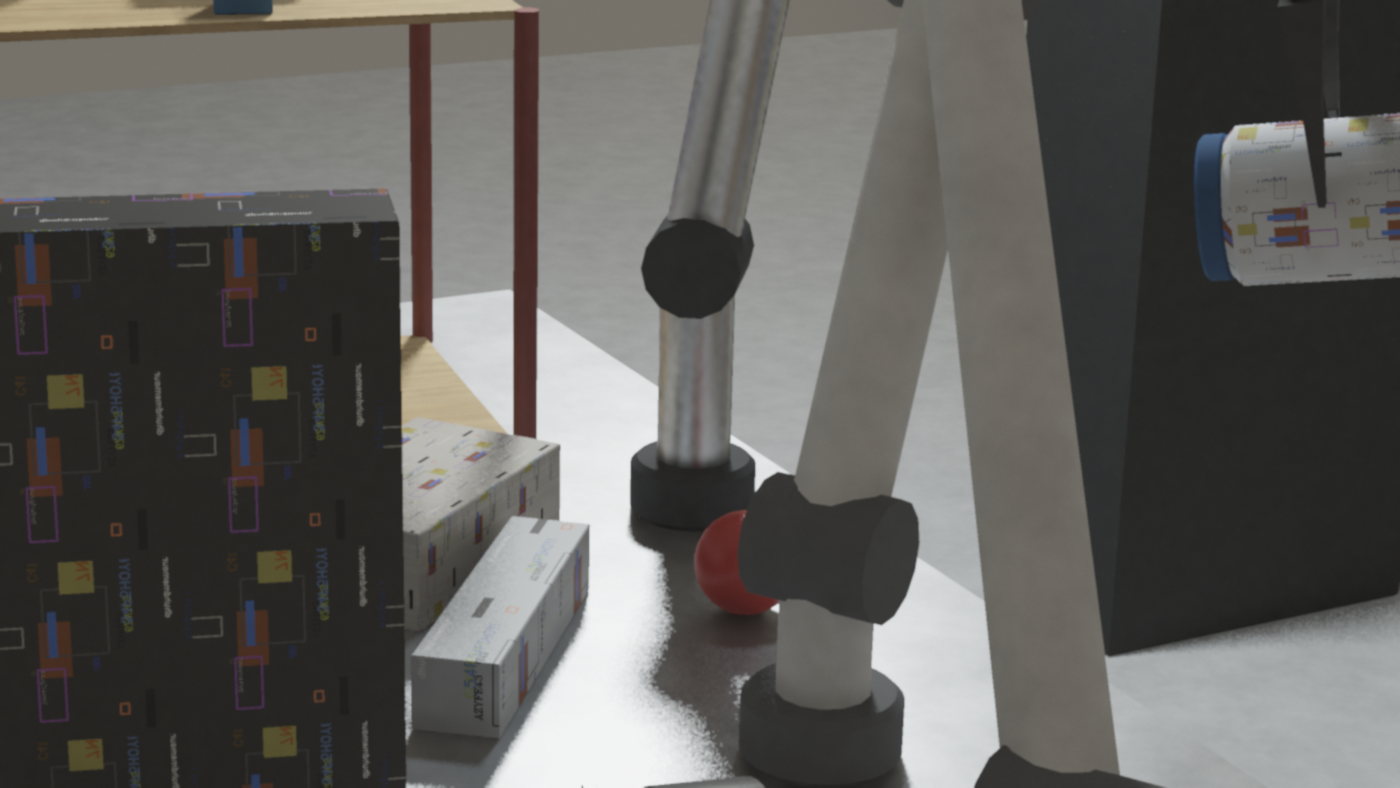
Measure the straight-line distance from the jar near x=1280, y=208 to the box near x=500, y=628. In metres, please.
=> 0.5 meters
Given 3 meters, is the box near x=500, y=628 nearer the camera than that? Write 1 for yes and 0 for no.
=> 1
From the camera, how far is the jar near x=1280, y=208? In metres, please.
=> 1.4 meters
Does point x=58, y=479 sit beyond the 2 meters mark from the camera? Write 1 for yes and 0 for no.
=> 0
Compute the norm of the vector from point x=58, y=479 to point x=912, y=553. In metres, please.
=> 0.4 meters
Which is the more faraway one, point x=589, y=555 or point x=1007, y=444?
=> point x=589, y=555
